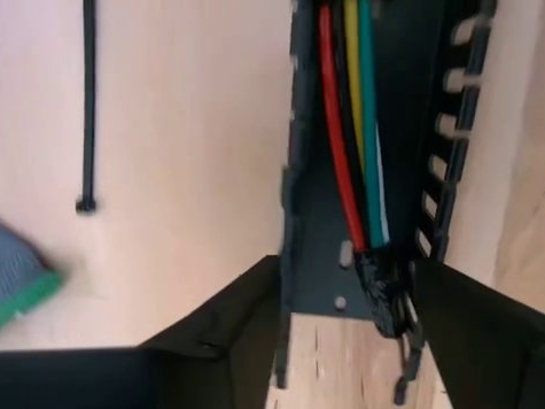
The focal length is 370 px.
With respect to the fingers, the tray seen at 317,248 is located on the left.
The approach-axis offset between the TCP and the tray seen at 317,248 is 1.7 inches.
